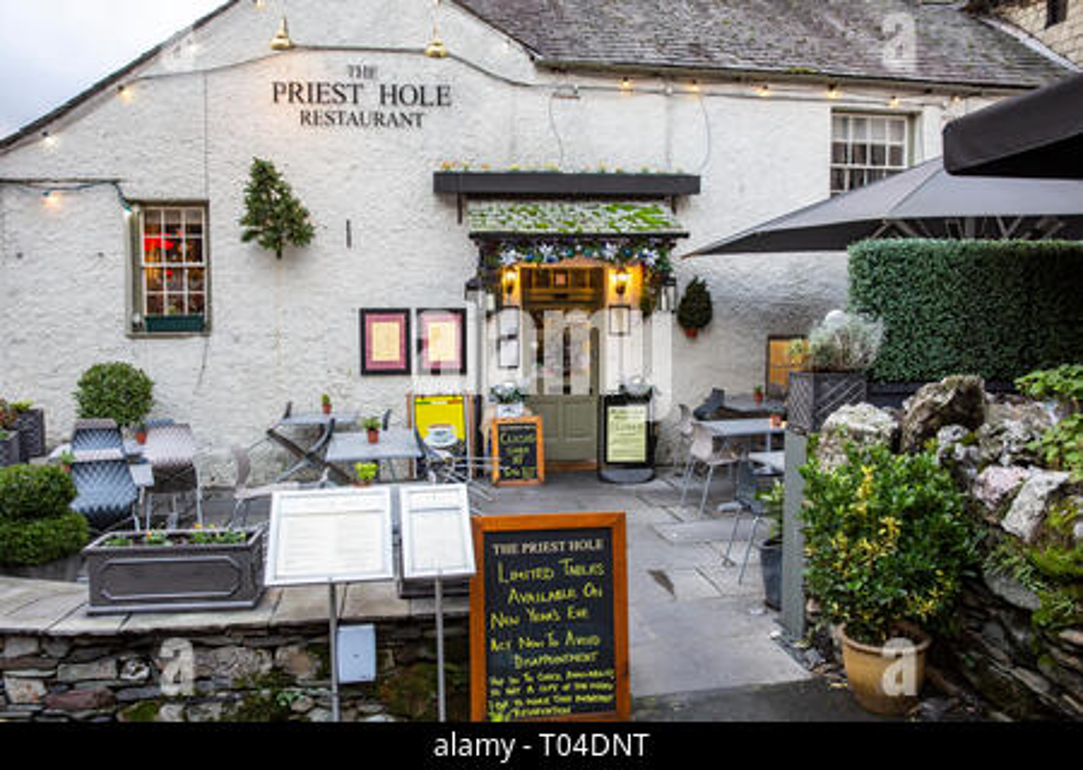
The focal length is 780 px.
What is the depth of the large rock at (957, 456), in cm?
414.5
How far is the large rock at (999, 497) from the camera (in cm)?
382.0
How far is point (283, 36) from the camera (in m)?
8.14
